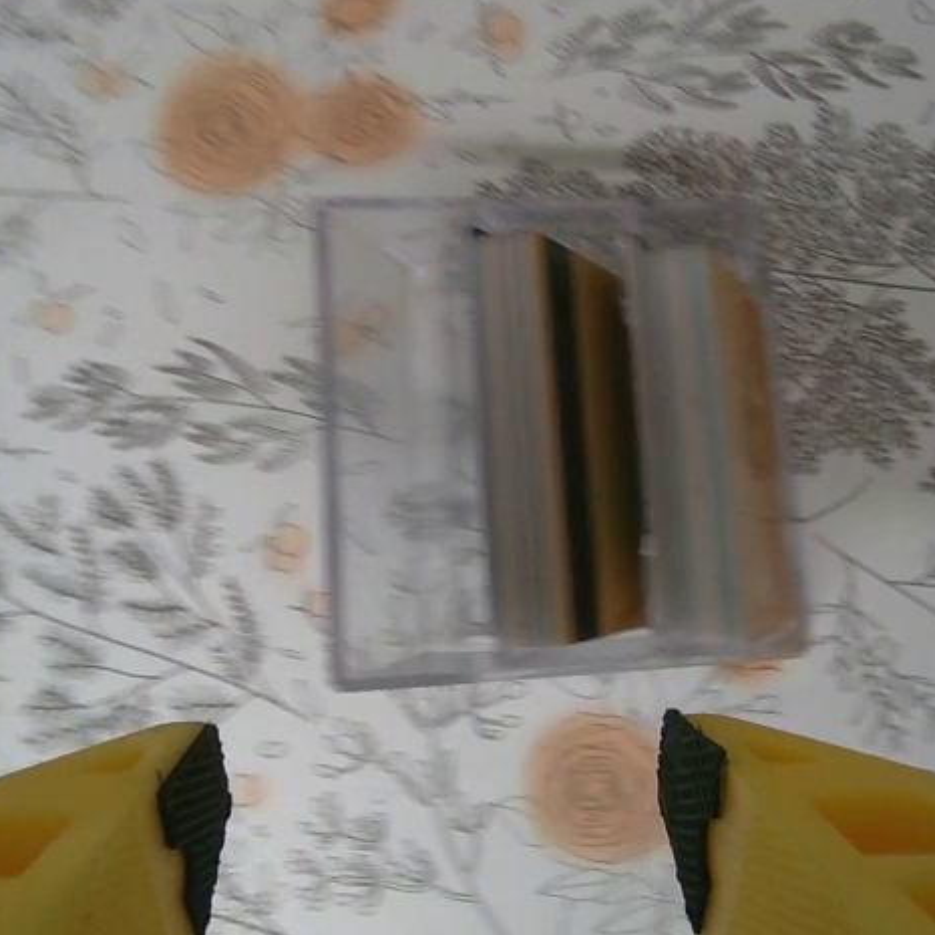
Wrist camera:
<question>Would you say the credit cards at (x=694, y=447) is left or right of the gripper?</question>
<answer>Right</answer>
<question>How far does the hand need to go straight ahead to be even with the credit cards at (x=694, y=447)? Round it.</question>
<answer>3 in</answer>
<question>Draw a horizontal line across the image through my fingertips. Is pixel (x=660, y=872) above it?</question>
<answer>No</answer>
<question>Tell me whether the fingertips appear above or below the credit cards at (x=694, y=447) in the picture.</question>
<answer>Below</answer>
